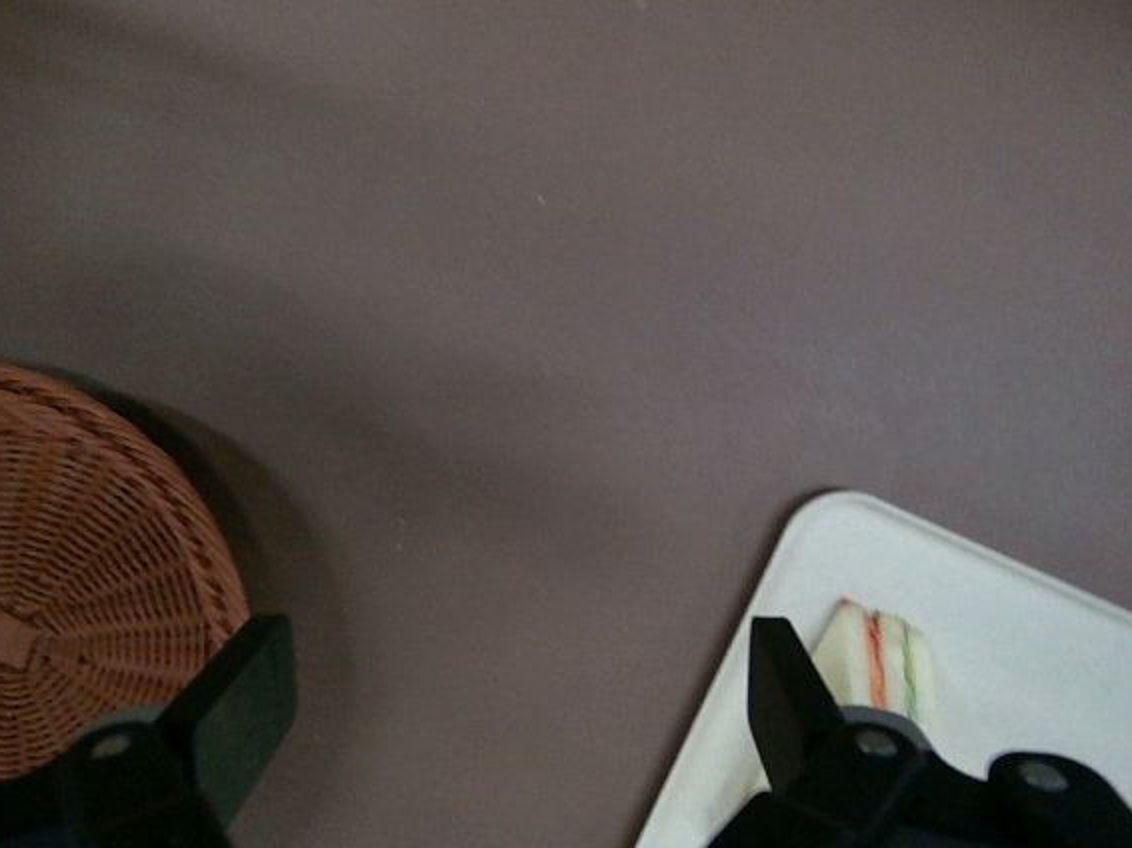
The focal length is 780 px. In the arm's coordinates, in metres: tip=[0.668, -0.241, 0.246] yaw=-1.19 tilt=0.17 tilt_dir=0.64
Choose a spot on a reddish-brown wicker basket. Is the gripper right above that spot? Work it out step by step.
Reddish-brown wicker basket: pixel (89, 577)
Where the gripper would land: (581, 478)
Offset right in the image ~ -0.255 m
Offset up in the image ~ -0.047 m
Image right, in the arm's axes = (cos(yaw), sin(yaw)) = (cos(-1.19), sin(-1.19)) = (0.372, -0.928)
Image up, in the arm's axes = (-sin(yaw), cos(yaw)) = (0.928, 0.372)
Move = offset right * image right + offset up * image up = -0.255 * (0.372, -0.928) + (-0.047) * (0.928, 0.372) = (-0.138, 0.219) m
New position = tip + move = (0.668, -0.241) + (-0.138, 0.219) = (0.530, -0.022) m
Distance to move = sqrt((-0.138)**2 + 0.219**2) = 0.259 m
Lined up (within 0.02 m)? 0.259 >= 0.02, so no
